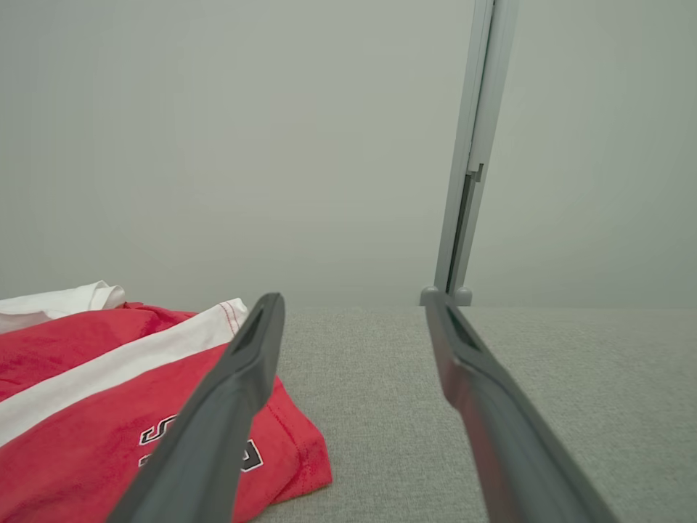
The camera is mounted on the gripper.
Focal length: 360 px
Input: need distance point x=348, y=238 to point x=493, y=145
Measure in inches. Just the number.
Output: 12.7
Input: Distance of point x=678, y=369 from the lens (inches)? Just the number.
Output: 12.5
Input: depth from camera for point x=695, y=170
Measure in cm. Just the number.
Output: 66.8
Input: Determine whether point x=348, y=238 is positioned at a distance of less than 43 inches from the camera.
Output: yes
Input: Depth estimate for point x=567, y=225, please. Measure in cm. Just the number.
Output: 71.3
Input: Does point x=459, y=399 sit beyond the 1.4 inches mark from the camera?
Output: yes
